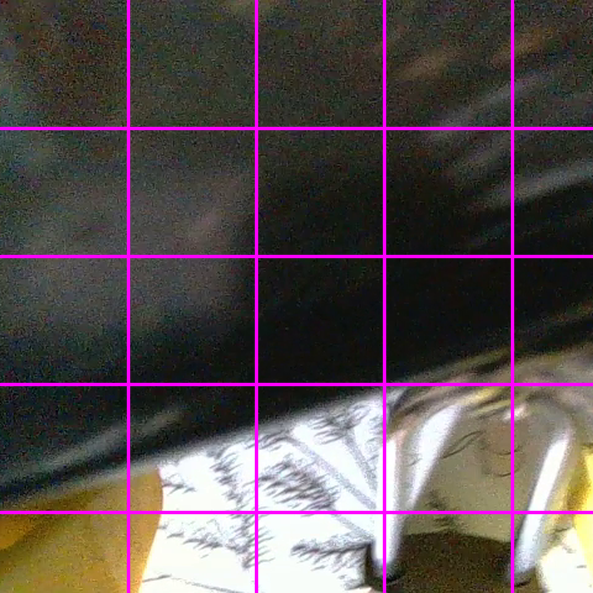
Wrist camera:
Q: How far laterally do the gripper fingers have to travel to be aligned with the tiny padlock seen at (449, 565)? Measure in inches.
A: Right by 0.7 inches.
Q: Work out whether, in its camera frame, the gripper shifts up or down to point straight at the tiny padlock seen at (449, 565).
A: Down.
